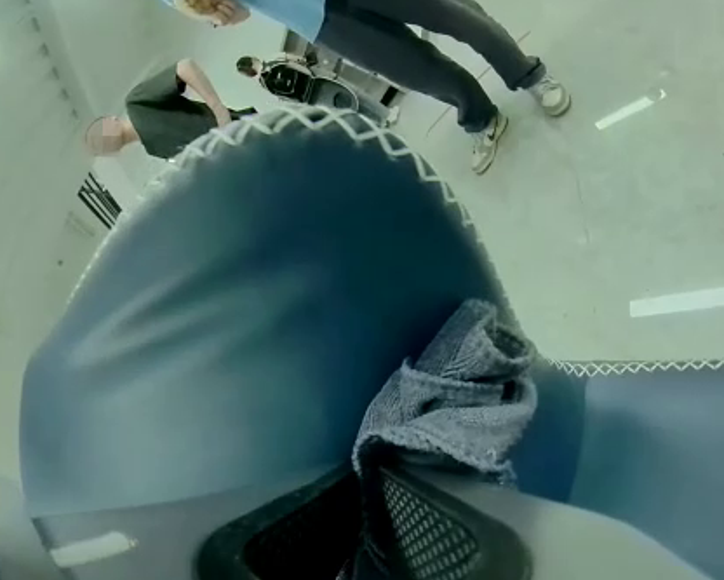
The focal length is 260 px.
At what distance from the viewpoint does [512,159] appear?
84.4cm

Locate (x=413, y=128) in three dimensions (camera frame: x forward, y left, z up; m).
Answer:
(1.857, -0.365, 1.218)

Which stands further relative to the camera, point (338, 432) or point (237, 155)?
point (338, 432)

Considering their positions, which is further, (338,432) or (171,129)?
(171,129)

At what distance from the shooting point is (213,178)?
0.269 feet

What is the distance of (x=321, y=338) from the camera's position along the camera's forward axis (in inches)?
3.43

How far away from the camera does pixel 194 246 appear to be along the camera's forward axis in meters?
0.09

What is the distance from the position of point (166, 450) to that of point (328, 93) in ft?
7.39

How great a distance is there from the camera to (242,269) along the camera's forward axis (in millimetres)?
81

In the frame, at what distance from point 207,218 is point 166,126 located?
4.619ft

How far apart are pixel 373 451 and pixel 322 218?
0.08 metres

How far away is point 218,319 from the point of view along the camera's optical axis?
10.0 cm

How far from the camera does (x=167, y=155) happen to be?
1.06 meters

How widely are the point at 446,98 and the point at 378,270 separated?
3.504ft

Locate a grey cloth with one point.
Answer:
(456, 394)

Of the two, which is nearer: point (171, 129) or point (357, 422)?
point (357, 422)

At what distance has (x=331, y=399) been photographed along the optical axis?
103 millimetres

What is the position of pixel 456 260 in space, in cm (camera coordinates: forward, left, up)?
(10.8, -3.9, 1.3)
